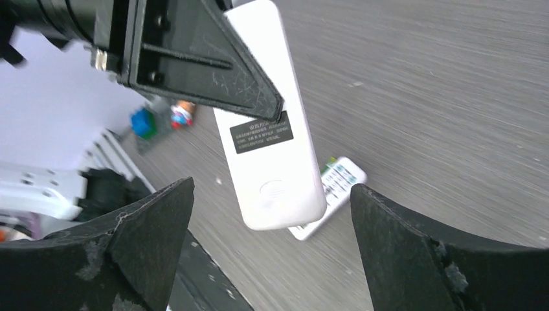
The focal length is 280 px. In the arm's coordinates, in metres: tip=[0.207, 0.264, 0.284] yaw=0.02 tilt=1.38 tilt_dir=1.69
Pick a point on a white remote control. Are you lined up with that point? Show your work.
White remote control: pixel (344, 175)
Going straight down, the gripper lands at: (284, 198)
Offset right in the picture ≈ -0.006 m, after correcting for the viewing angle (in raw pixels, the point is right of the landing spot)
Offset up in the picture ≈ 0.104 m
Picture right, in the arm's axes = (cos(yaw), sin(yaw)) = (cos(0.02), sin(0.02)) = (1.000, 0.020)
Picture up, in the arm's axes = (-sin(yaw), cos(yaw)) = (-0.020, 1.000)
Move = offset right × picture right + offset up × picture up = -0.006 × (1.000, 0.020) + 0.104 × (-0.020, 1.000) = (-0.008, 0.104) m
Target = tip + move = (0.207, 0.264) + (-0.008, 0.104) = (0.199, 0.368) m
Distance to move = √((-0.008)² + 0.104²) = 0.104 m
Lined up (within 0.02 m)? 0.104 ≥ 0.02, so no
